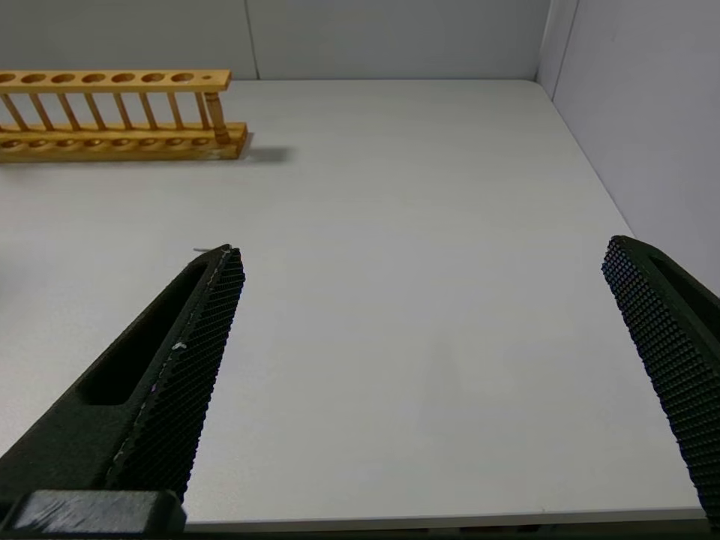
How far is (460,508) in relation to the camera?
252mm

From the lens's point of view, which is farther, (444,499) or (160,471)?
(444,499)

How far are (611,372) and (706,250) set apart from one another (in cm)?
13.6

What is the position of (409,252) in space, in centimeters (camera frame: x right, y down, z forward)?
(4.5, -1.6, 44.0)

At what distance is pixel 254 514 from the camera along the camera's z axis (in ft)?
0.78

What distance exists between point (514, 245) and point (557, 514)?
0.25 m

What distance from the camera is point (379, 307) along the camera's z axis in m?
0.38

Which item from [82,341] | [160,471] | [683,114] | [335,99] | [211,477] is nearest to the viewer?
[160,471]

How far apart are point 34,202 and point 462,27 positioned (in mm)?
597

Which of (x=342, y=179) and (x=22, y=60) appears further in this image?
(x=22, y=60)

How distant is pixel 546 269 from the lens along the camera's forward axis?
16.85 inches

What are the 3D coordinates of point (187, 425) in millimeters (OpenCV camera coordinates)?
(-29, 26, 83)

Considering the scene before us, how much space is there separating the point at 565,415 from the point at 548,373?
0.04 m

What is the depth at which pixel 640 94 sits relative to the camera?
0.47 meters

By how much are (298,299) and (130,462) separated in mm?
318

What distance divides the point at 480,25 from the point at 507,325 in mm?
536

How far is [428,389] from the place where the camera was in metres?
0.32

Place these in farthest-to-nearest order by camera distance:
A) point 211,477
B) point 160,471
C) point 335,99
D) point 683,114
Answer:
point 335,99 > point 683,114 > point 211,477 > point 160,471

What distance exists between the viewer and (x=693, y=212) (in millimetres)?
392

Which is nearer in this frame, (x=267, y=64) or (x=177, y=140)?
(x=177, y=140)

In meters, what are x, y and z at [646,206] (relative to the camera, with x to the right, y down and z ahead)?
(0.278, -0.061, 0.458)

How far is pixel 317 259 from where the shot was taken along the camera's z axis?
425 mm

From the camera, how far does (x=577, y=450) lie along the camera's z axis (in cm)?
28.7
